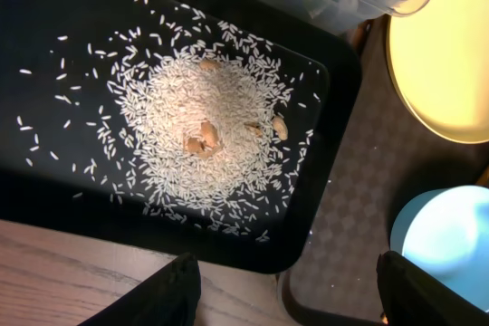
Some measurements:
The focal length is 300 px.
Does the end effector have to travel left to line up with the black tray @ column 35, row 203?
Yes.
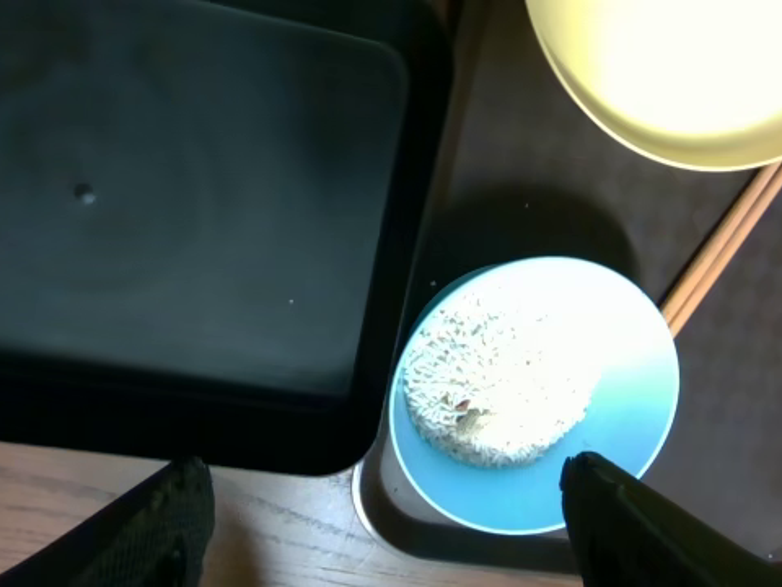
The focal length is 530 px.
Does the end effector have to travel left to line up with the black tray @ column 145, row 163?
Yes.
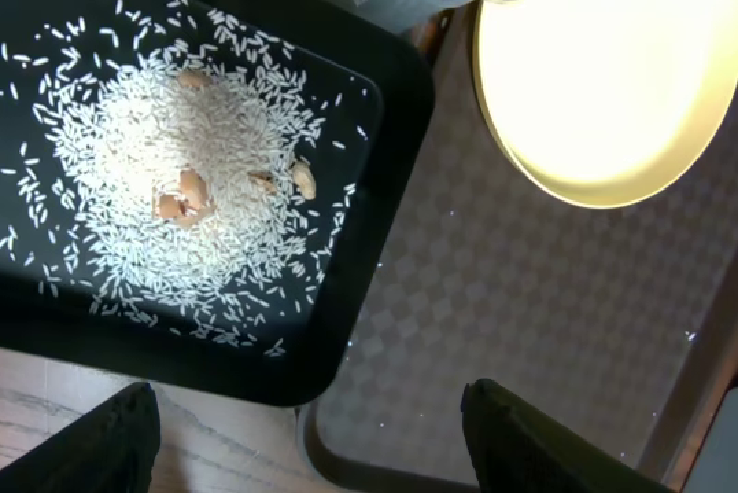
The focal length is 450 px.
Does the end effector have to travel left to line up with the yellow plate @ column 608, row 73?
No.
